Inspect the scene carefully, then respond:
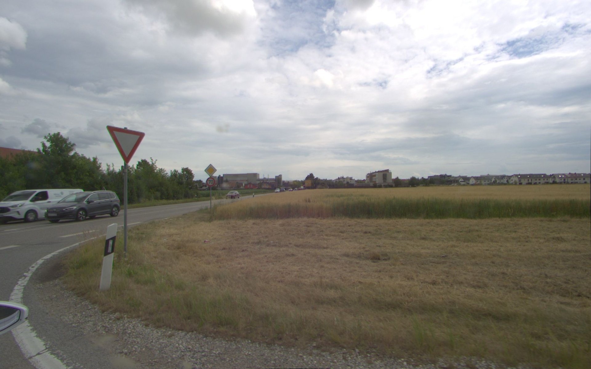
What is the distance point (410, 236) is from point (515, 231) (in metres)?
4.06

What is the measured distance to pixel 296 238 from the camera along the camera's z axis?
935 cm

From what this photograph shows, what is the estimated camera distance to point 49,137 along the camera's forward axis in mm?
33709

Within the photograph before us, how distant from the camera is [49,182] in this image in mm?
34076

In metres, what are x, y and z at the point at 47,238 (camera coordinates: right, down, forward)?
(-7.92, 1.47, 9.62)

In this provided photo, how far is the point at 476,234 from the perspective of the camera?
1013 centimetres

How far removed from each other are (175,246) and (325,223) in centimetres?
701

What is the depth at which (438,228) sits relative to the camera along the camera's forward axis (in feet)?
38.0

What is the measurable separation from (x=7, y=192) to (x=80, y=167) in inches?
319

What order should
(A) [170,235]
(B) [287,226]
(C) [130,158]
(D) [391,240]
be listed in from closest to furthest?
(C) [130,158]
(D) [391,240]
(A) [170,235]
(B) [287,226]

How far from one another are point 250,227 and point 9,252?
7.08 m

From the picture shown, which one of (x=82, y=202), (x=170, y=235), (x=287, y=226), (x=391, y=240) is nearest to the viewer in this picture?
(x=391, y=240)

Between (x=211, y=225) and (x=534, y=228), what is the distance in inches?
502

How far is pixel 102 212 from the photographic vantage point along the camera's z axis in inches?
729

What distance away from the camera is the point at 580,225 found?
1207cm

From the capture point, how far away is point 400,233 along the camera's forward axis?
10941mm

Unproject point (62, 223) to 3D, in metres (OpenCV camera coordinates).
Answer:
(-11.81, 1.61, 15.32)

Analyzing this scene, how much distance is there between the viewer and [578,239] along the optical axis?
924cm

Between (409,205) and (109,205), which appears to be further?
(109,205)

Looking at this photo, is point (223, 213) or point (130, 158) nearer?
point (130, 158)

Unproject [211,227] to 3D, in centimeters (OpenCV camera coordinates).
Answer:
(-338, 142, 1205)

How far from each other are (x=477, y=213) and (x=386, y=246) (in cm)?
1032
